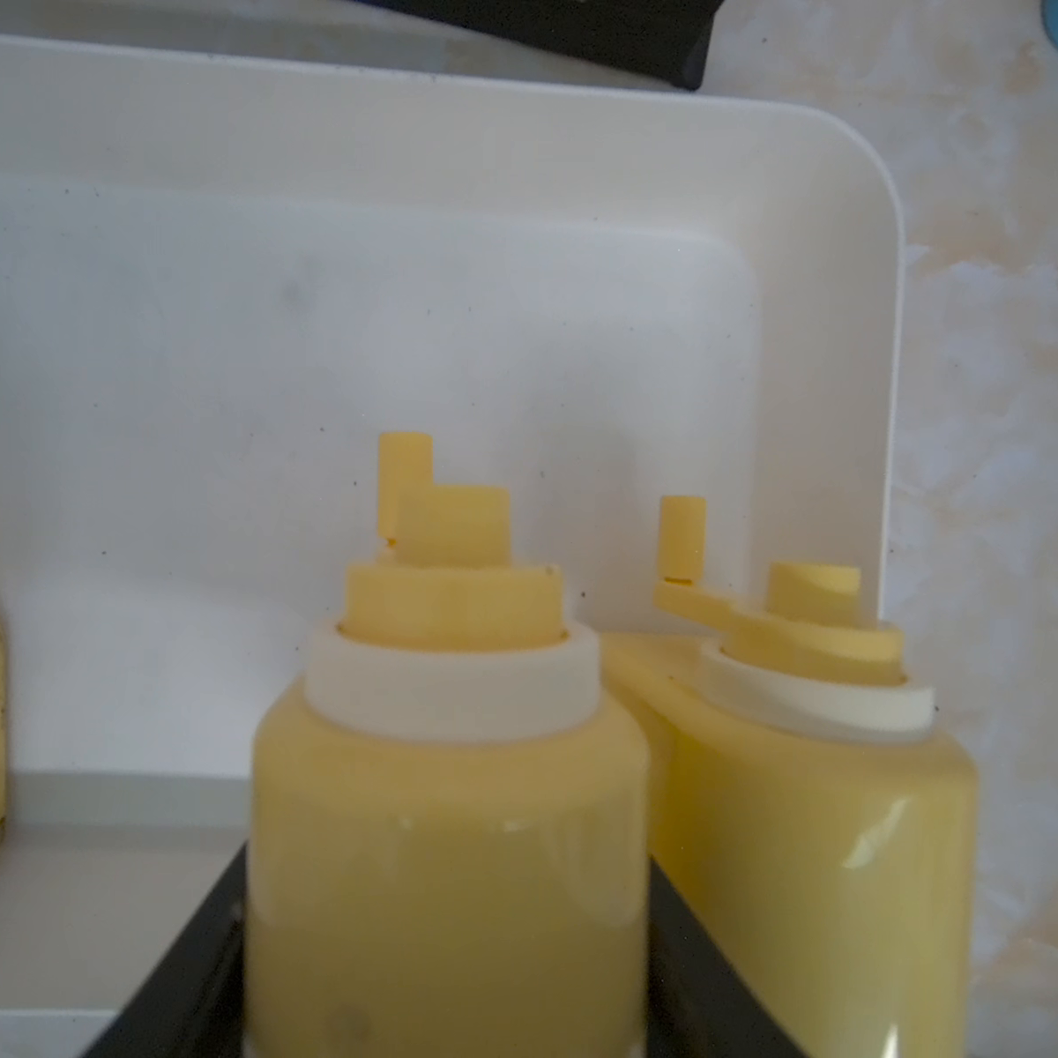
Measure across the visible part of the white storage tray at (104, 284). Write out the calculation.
Physical size ≈ 15.9 cm
Edges: (203, 774), (268, 62)
Apparent size = √((268 - 203)² + (774 - 62)²) = 715 px
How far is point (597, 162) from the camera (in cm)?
14.2
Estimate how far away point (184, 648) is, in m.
0.158
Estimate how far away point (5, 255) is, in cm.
15.4
